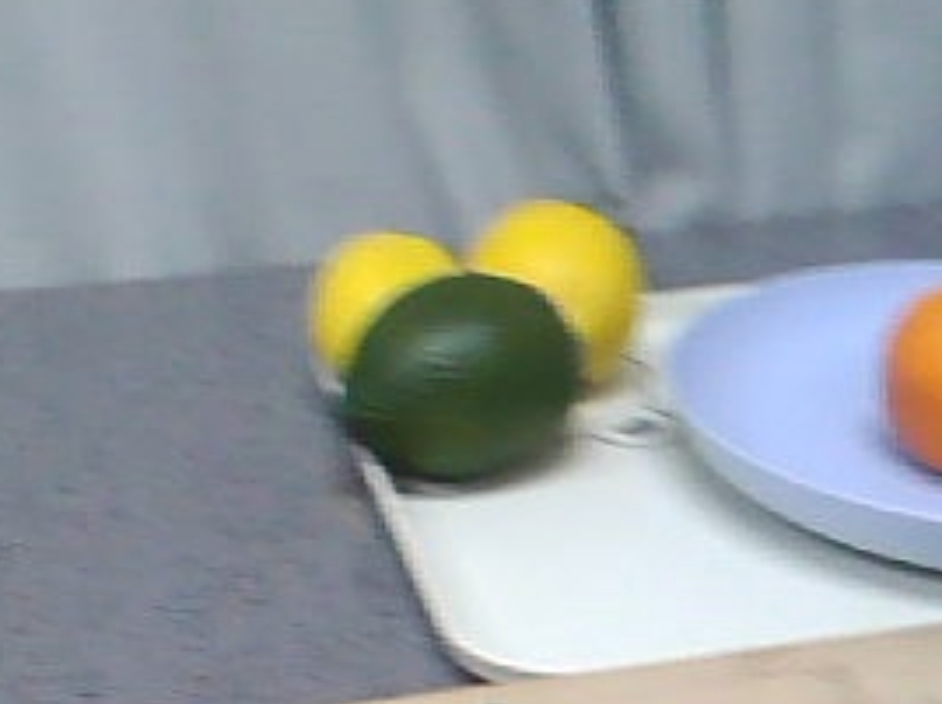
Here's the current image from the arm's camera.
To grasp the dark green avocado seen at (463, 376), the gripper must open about 77 millimetres.
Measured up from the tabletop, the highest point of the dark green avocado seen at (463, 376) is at 64 millimetres.
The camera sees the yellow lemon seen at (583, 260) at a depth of 616 millimetres.
